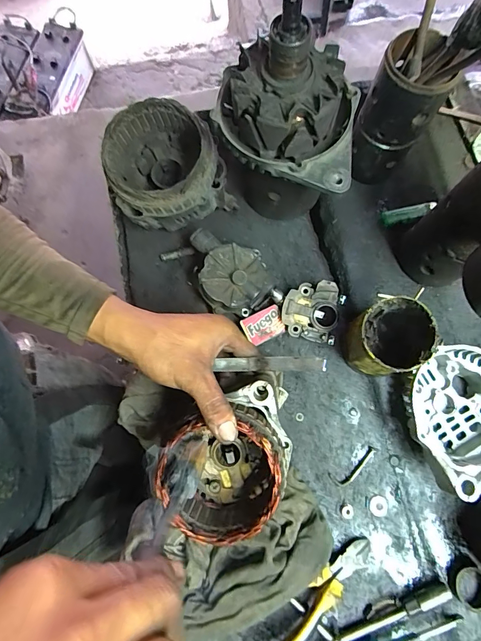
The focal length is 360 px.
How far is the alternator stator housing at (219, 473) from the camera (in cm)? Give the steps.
Endpoints: (230, 394), (228, 545)
True size ~ 14.7 cm
Size in the image = sqrt((230 - 228)**2 + (545 - 394)**2) = 151 px
Depth = focal length * true size / size in the image = 360 * 14.7 / 151 = 35.0 cm
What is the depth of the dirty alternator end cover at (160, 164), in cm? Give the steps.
Endpoints: (139, 101), (185, 227)
True size ~ 17.0 cm
Size in the image = sqrt((185 - 139)**2 + (227 - 101)**2) = 134 px
Depth = focal length * true size / size in the image = 360 * 17.0 / 134 = 45.7 cm
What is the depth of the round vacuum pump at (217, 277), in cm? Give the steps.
Endpoints: (190, 236), (261, 304)
True size ~ 12.7 cm
Size in the image = sqrt((261 - 190)**2 + (304 - 236)**2) = 98 px
Depth = focal length * true size / size in the image = 360 * 12.7 / 98 = 46.7 cm
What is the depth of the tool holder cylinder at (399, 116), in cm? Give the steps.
Endpoints: (415, 29), (360, 183)
True size ~ 20.1 cm
Size in the image = sqrt((415 - 360)**2 + (183 - 29)**2) = 164 px
Depth = focal length * true size / size in the image = 360 * 20.1 / 164 = 44.1 cm
